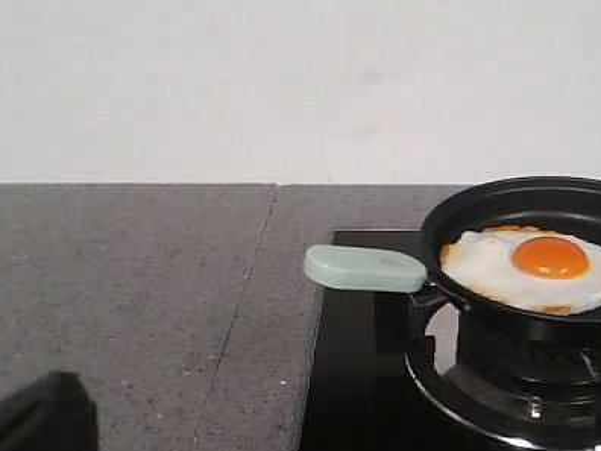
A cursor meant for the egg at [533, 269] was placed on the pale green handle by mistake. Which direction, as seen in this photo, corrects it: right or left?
right

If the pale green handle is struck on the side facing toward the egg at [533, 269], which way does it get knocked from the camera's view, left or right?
left

